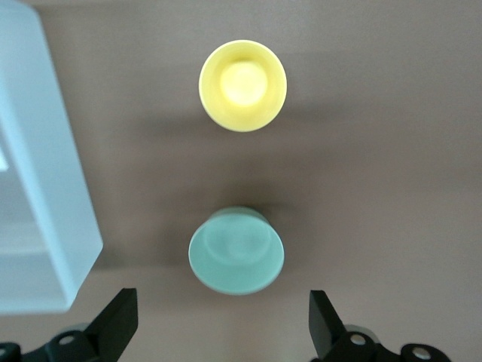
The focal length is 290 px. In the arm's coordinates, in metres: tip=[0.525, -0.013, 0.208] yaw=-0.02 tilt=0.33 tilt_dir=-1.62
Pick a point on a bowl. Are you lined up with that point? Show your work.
Bowl: at (236, 250)
Where the gripper would land: (236, 162)
Gap right in the image ≈ -0.004 m
Gap up in the image ≈ -0.132 m
Image right, in the arm's axes = (cos(yaw), sin(yaw)) = (cos(-0.02), sin(-0.02)) = (1.000, -0.020)
Image up, in the arm's axes = (-sin(yaw), cos(yaw)) = (0.020, 1.000)
Move = gap right × image right + gap up × image up = -0.004 × (1.000, -0.020) + (-0.132) × (0.020, 1.000) = (-0.007, -0.132) m
Target = tip + move = (0.525, -0.013) + (-0.007, -0.132) = (0.518, -0.145) m
Distance to move = √((-0.007)² + (-0.132)²) = 0.132 m
Lined up (within 0.02 m)? 0.132 ≥ 0.02, so no
